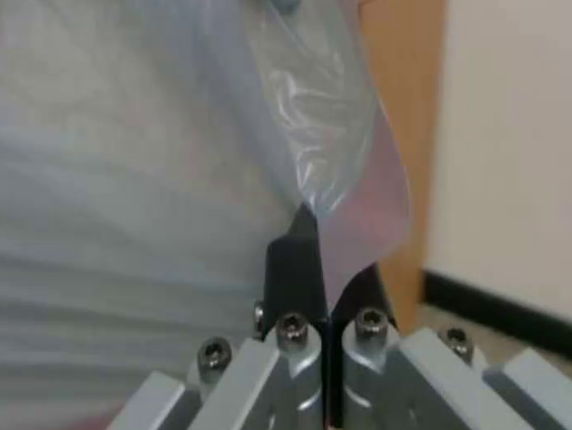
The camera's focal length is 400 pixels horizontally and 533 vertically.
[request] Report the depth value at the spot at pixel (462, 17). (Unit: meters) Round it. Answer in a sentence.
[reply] In camera coordinates, the spot at pixel (462, 17) has a depth of 0.58 m.
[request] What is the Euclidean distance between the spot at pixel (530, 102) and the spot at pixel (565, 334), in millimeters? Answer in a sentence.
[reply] The vector from the spot at pixel (530, 102) to the spot at pixel (565, 334) has a length of 307 mm.
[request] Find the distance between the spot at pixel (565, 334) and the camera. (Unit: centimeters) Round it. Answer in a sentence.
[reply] The spot at pixel (565, 334) sits 67 cm from the camera.
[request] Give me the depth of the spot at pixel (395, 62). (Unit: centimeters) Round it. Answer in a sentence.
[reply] Measured from the camera, the spot at pixel (395, 62) is 43 cm away.
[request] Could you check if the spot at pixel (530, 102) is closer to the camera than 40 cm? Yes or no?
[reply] no
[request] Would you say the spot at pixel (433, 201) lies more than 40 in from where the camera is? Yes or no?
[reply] no
